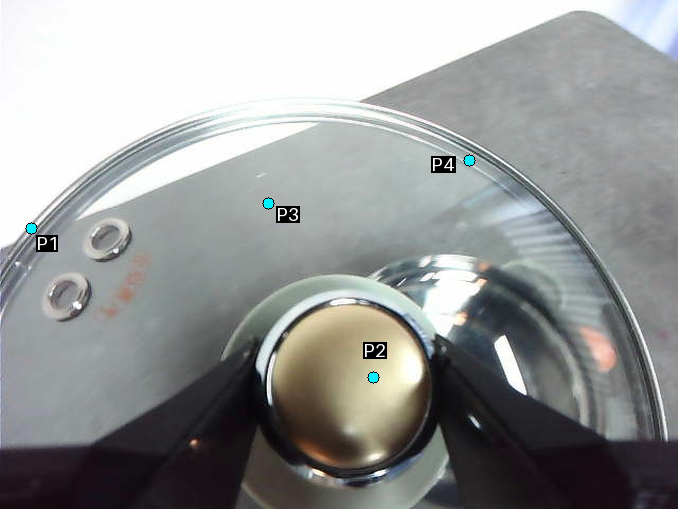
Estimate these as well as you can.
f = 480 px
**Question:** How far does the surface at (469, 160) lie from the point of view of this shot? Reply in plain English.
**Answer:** By my estimate, the surface at (469, 160) is 23.6 centimeters from the camera.

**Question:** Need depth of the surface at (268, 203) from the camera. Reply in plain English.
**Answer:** Relative to the camera, the surface at (268, 203) sits at a depth of 66.5 centimeters.

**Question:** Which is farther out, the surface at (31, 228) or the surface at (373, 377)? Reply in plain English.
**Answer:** When the surface at (31, 228) and the surface at (373, 377) are compared by camera distance, the farther is the surface at (31, 228).

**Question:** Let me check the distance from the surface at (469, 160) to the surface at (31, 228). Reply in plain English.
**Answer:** The actual distance between the surface at (469, 160) and the surface at (31, 228) is close to 20.4 centimeters.

